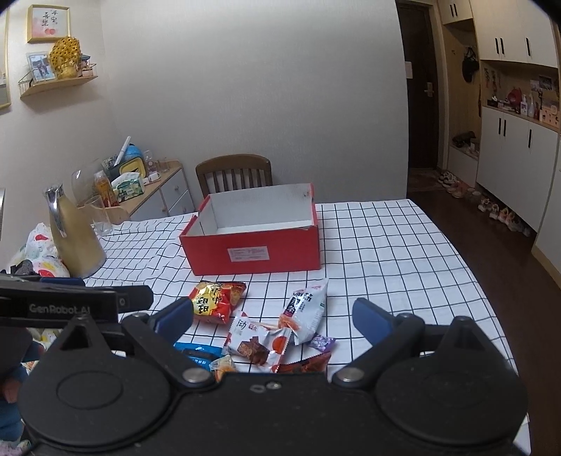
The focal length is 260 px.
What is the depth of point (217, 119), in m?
1.25
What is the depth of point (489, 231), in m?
1.64
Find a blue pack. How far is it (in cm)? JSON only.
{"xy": [203, 355], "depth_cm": 35.7}
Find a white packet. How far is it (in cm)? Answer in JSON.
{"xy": [304, 310], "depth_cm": 40.5}
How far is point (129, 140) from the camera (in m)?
1.22
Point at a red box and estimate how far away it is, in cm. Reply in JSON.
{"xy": [244, 217], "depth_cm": 70.4}
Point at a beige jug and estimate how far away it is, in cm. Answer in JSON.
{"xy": [80, 250], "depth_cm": 59.4}
